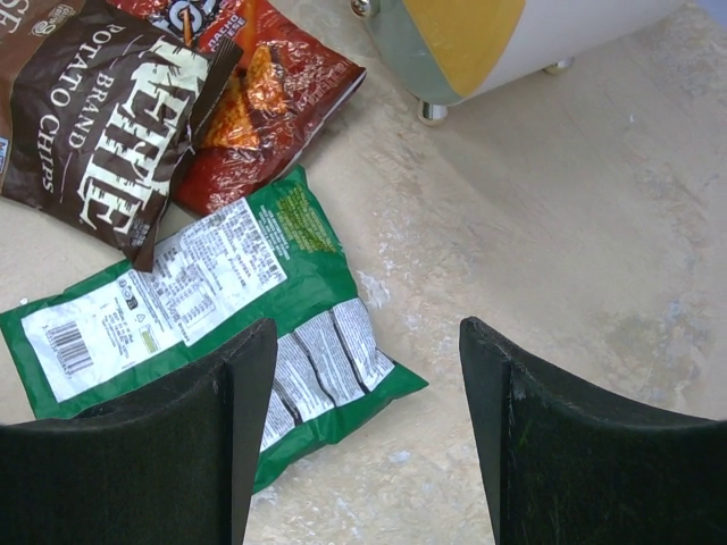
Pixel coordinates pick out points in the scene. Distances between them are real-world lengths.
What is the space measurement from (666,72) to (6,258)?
0.577 meters

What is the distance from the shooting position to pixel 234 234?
1.024ft

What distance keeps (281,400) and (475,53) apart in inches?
9.62

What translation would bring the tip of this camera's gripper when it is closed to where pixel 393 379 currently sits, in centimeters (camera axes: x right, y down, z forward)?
(1.6, 4.9, 13.8)

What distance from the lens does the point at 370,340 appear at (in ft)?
0.953

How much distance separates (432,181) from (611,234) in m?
0.160

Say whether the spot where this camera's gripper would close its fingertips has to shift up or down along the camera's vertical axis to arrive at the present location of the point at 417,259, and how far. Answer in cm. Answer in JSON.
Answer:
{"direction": "up", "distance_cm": 3.1}

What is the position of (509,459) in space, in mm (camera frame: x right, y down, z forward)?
(30, 40, 98)

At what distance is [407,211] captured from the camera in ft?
1.186

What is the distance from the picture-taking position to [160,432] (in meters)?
0.068

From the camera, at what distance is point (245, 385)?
112mm

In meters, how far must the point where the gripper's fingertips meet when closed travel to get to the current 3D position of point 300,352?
0.161

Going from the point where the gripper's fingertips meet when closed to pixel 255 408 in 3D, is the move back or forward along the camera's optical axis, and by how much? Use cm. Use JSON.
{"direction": "back", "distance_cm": 2.8}

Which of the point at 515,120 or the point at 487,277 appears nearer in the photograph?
the point at 487,277

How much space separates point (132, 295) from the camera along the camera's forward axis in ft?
1.061

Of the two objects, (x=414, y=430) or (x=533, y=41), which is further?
(x=414, y=430)

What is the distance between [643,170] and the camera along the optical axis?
1.276 ft

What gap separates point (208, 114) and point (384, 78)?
0.497 feet

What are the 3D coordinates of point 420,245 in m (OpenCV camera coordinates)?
(0.040, -0.026, 0.358)

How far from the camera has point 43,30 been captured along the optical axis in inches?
12.28

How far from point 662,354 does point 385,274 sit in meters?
0.238

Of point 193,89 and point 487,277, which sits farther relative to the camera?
point 487,277

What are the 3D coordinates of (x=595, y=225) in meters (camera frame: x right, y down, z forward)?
(0.190, -0.045, 0.376)

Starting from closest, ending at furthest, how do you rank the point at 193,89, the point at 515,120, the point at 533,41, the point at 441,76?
1. the point at 533,41
2. the point at 441,76
3. the point at 193,89
4. the point at 515,120

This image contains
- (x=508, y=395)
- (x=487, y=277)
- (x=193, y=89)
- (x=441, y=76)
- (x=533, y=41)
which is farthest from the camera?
(x=487, y=277)

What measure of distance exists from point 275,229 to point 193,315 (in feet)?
0.276

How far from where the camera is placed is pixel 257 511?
315 millimetres
